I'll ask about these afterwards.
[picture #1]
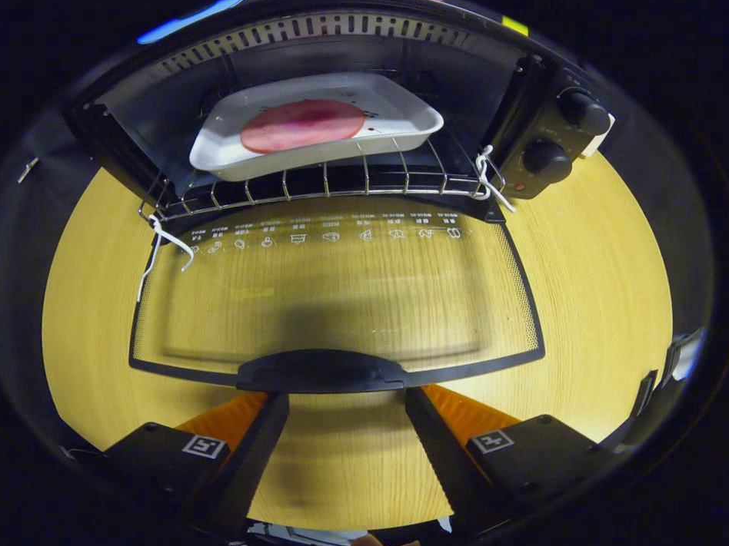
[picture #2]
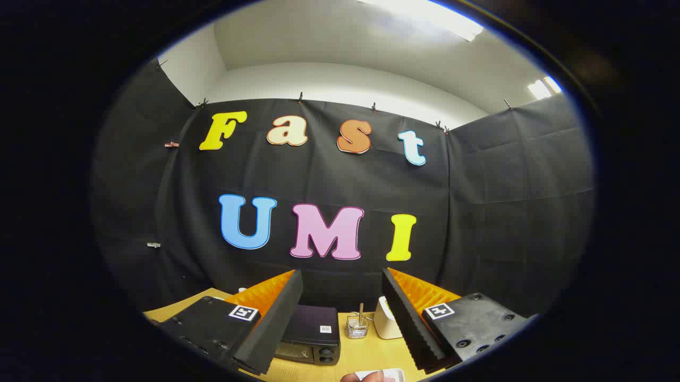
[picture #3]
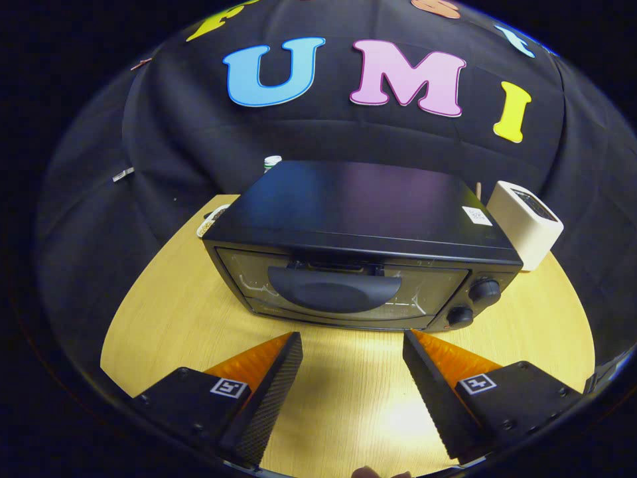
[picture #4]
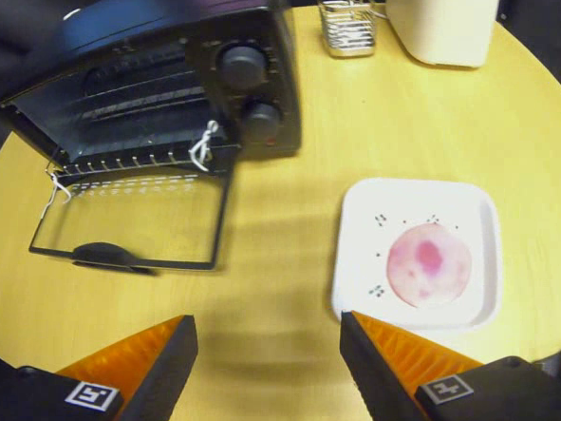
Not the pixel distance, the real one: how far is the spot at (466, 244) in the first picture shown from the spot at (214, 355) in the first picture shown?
0.216 m.
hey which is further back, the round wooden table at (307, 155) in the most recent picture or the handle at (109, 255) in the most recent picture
The round wooden table.
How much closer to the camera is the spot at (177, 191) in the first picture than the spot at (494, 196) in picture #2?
0.591 m.
